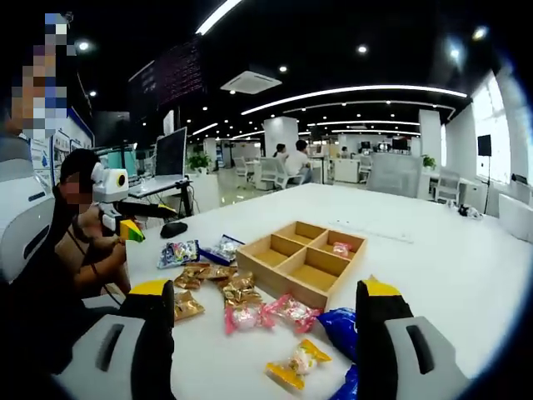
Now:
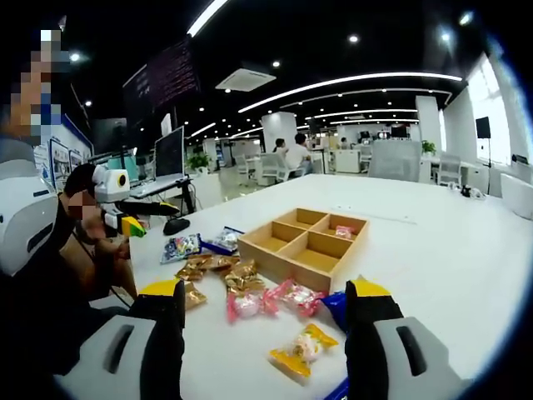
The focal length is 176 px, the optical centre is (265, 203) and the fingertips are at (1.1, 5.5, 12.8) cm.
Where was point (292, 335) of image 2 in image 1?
[288, 350]
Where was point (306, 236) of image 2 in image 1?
[304, 252]
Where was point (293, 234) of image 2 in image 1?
[292, 249]
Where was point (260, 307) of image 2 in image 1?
[257, 321]
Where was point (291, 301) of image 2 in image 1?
[287, 317]
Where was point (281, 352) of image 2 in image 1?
[276, 365]
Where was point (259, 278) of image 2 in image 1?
[256, 292]
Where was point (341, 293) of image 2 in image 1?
[336, 312]
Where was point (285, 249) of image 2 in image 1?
[283, 265]
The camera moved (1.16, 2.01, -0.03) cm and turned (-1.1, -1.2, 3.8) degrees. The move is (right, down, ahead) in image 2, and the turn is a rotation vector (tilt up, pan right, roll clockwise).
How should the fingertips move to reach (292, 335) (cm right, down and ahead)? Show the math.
Same point in image 1: (288, 350)
Lens distortion: too large to triangulate
Estimated depth: about 16.9 cm
Right of the camera: about 3.3 cm
Down from the camera: about 16.2 cm
Offset = (right, down, depth) - fingertips = (3.3, 16.2, 16.9) - (1.1, 5.5, 12.8) = (2.2, 10.7, 4.1) cm
Between the fingers? no
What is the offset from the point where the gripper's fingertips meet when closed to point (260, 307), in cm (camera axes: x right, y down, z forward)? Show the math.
Same point in image 1: (257, 321)
Lens distortion: too large to triangulate
Estimated depth: about 21.1 cm
Right of the camera: about -0.7 cm
Down from the camera: about 14.3 cm
Offset = (right, down, depth) - fingertips = (-0.7, 14.3, 21.1) - (1.1, 5.5, 12.8) = (-1.8, 8.8, 8.3) cm
Between the fingers? no
